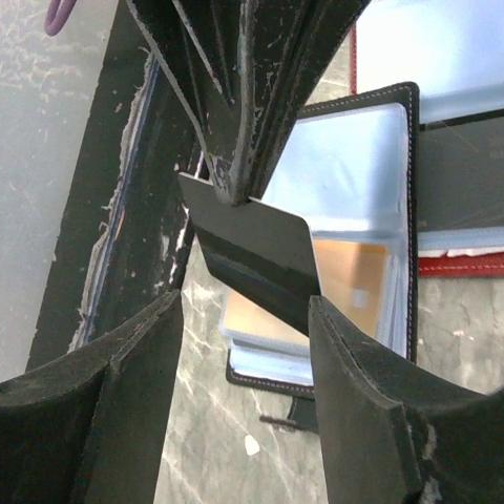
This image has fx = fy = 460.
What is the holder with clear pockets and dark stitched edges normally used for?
Holding cards

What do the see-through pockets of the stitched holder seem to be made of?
Clear plastic

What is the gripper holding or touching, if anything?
A thin, dark card is at the gripper's fingers.

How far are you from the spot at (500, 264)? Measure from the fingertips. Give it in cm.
12.3 centimetres.

